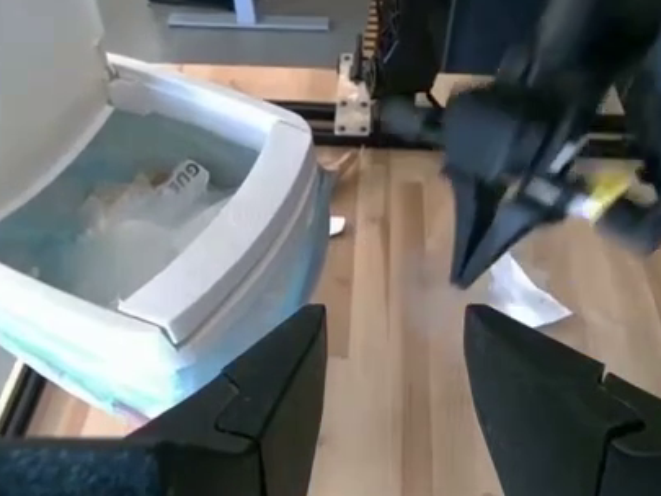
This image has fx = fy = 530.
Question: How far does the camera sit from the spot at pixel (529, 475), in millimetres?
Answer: 76

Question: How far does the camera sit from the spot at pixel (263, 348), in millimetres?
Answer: 83

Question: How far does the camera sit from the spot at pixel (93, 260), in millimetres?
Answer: 400

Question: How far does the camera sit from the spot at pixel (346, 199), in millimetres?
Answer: 707

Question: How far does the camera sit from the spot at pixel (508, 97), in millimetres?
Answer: 263

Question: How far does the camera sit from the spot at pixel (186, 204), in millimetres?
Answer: 409

